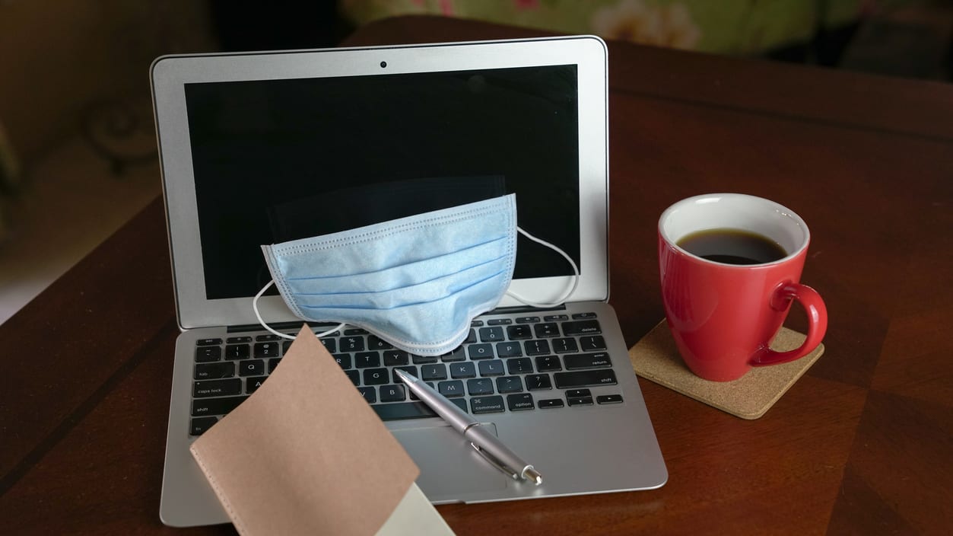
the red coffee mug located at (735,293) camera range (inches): 29.9
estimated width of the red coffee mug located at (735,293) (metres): 0.083
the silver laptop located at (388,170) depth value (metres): 0.841
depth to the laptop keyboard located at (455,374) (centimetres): 80.5
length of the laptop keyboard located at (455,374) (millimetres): 254
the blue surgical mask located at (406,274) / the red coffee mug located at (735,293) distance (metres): 0.203
